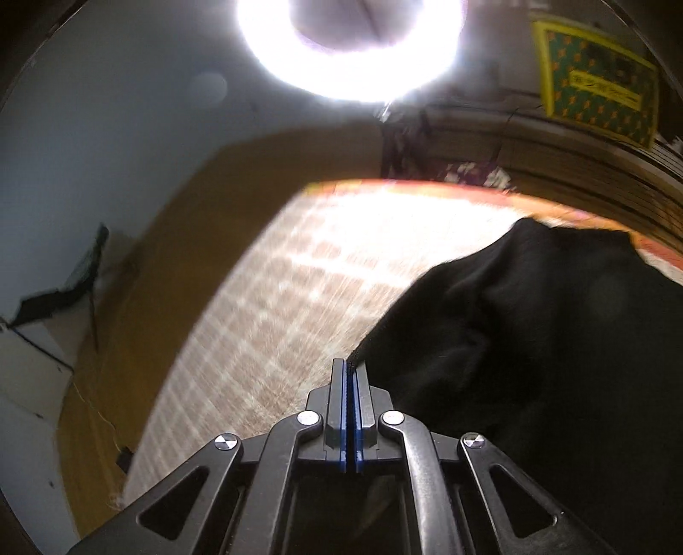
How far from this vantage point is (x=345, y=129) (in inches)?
44.23

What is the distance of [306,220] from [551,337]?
0.28 metres

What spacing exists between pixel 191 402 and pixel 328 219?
26.3 centimetres

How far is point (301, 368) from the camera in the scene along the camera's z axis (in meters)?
0.20

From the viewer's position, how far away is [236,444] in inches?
2.49

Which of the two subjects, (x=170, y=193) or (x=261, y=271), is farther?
(x=170, y=193)

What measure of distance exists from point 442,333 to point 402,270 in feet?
0.22

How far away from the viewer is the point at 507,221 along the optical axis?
0.20 m

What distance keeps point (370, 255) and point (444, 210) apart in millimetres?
85

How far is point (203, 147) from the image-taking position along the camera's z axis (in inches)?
65.41

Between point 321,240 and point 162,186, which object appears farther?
point 162,186

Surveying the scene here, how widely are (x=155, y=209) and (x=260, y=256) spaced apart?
198.3cm

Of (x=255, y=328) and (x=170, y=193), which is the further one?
(x=170, y=193)

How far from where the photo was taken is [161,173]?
4.948 ft

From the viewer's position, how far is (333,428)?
2.88 inches

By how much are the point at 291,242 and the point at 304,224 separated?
0.03m

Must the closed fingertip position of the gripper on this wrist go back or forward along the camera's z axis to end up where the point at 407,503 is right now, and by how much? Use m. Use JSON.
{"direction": "back", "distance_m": 0.085}

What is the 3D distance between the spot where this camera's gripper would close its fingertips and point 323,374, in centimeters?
6.9

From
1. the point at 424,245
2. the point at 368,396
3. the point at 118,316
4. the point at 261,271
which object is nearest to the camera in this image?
the point at 368,396

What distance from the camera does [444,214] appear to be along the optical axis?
22.6 cm

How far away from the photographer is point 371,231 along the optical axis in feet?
0.82

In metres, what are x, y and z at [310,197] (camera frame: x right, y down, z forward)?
(-0.042, -0.132, 0.331)

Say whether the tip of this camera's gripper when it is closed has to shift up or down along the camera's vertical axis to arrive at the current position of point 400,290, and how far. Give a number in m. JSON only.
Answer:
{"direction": "up", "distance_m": 0.042}

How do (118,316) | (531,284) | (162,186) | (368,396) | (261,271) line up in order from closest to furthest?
(368,396) → (531,284) → (261,271) → (118,316) → (162,186)

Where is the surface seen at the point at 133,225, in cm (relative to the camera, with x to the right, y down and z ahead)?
(-160.4, -54.8, 149.9)

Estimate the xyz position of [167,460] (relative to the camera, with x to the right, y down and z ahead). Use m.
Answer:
(-0.213, 0.200, 0.223)

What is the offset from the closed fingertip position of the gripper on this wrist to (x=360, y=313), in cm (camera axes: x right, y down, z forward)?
(1.3, -2.3, 8.0)
